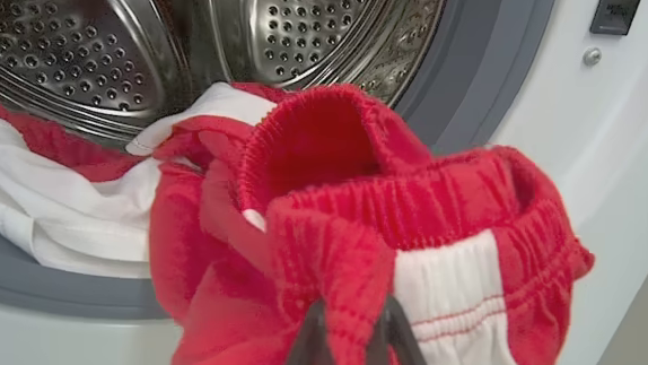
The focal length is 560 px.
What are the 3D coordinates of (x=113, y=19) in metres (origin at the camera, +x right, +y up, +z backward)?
(-0.180, 0.139, -0.495)

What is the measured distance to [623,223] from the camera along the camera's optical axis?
0.997ft

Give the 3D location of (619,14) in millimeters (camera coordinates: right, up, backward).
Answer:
(133, 76, -244)

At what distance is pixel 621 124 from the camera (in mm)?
274

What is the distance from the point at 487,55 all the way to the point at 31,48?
0.396 m

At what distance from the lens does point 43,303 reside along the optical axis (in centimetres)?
26.0

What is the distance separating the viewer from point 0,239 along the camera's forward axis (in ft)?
0.854

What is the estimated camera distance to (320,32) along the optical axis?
0.506 m

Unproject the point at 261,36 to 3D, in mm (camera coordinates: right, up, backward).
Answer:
(-56, 130, -509)

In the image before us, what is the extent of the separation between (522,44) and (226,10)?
0.325 metres

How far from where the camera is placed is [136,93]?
1.737ft

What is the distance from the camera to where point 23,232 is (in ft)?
0.853

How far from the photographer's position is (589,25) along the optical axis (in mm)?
244

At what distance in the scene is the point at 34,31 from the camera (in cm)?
47.7
